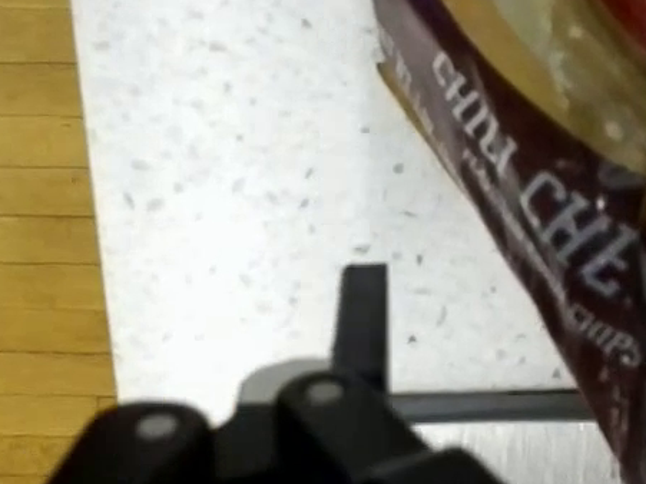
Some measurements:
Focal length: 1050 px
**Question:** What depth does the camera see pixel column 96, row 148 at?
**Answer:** 8.6in.

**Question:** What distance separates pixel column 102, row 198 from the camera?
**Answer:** 8.7in.

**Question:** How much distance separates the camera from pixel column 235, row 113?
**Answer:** 8.3in.

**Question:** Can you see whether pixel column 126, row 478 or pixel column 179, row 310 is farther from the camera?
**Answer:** Pixel column 179, row 310.

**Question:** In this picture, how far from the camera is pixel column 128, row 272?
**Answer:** 9.0in.

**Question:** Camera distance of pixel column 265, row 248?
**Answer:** 8.8in.

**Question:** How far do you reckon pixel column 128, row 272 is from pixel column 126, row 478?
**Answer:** 4.9in.

